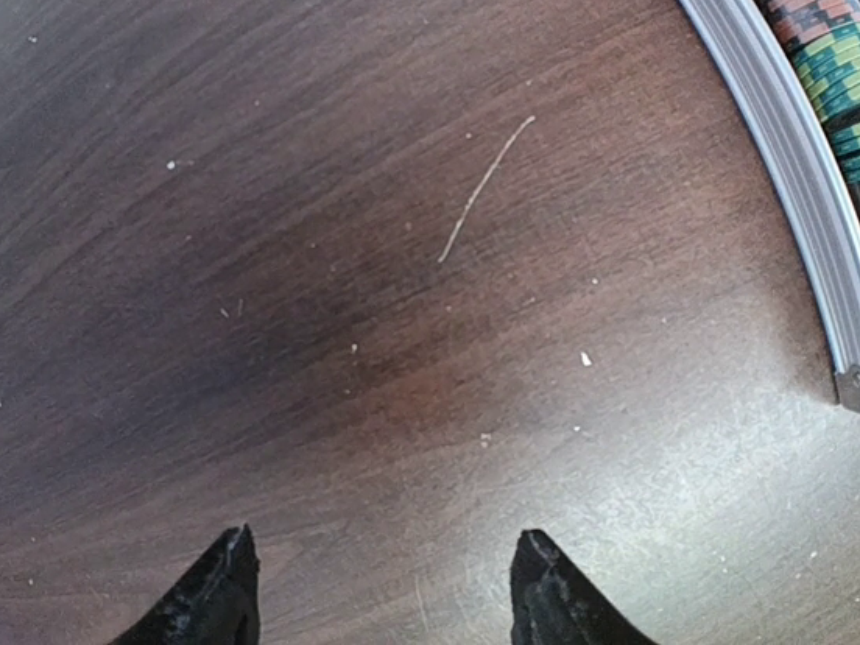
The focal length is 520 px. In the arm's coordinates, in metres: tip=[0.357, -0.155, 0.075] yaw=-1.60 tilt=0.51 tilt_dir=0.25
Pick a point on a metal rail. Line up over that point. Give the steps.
Metal rail: at (757, 72)
Spot straight below the gripper: (416, 469)
Offset right in the image: about 0.112 m
Offset up in the image: about 0.122 m
Image right, in the arm's axes = (cos(yaw), sin(yaw)) = (cos(-1.60), sin(-1.60)) = (-0.029, -1.000)
Image up, in the arm's axes = (-sin(yaw), cos(yaw)) = (1.000, -0.029)
Move = offset right * image right + offset up * image up = 0.112 * (-0.029, -1.000) + 0.122 * (1.000, -0.029) = (0.119, -0.116) m
Goal = tip + move = (0.357, -0.155) + (0.119, -0.116) = (0.476, -0.271) m
Distance to move = sqrt(0.119^2 + (-0.116)^2) = 0.166 m
Lined up to begin with (within 0.02 m)? 0.166 >= 0.02, so no
